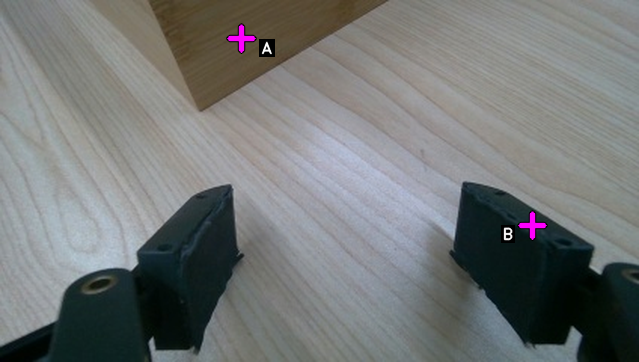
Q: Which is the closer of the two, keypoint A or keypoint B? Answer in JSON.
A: {"value": "keypoint B"}
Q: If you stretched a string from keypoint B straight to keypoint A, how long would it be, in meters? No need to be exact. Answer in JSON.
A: {"value_m": 0.11}
